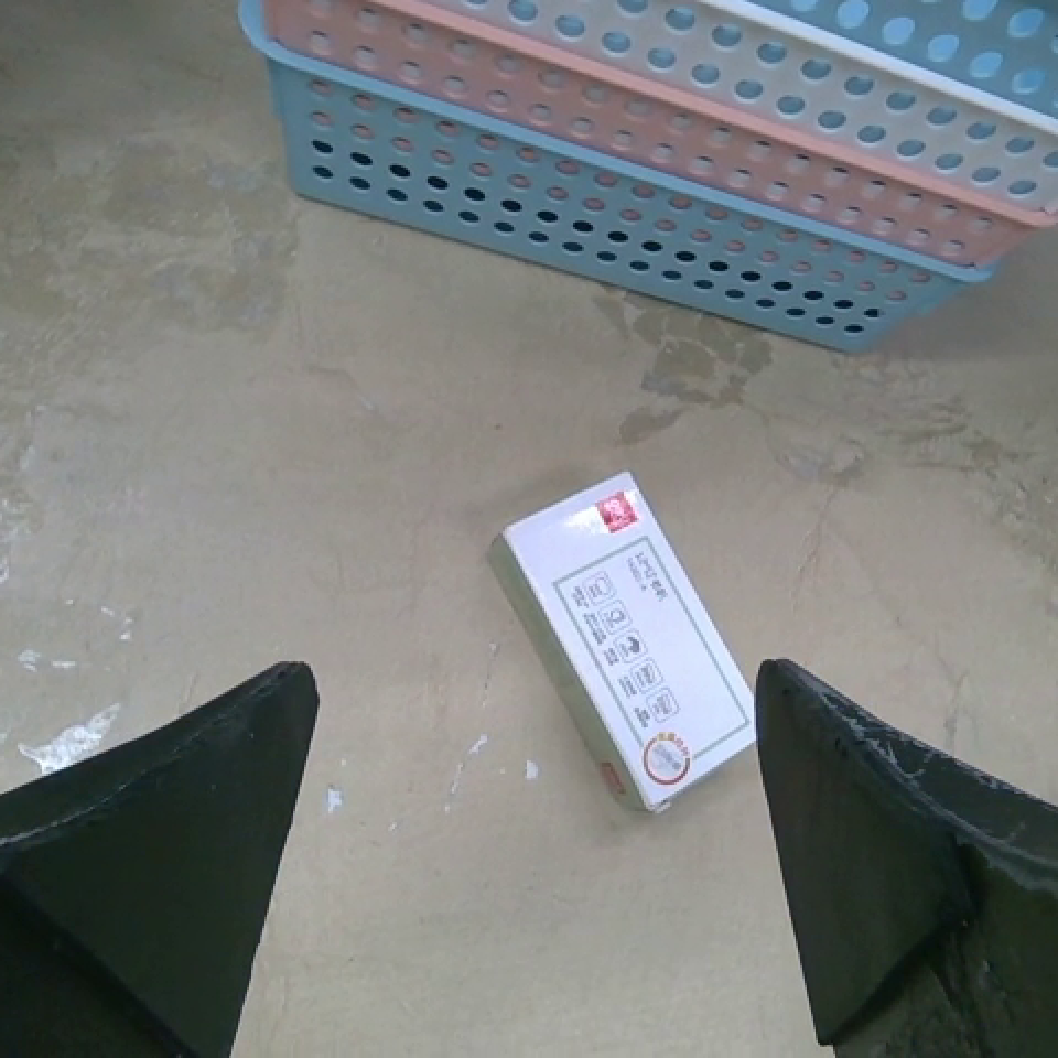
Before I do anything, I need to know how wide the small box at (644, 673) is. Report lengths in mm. 61 mm
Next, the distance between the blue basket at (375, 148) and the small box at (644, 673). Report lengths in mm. 217 mm
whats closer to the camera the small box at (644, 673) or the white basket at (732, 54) the white basket
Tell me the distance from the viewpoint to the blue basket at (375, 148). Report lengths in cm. 31.7 cm
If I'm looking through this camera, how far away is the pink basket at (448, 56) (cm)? 27.0 cm
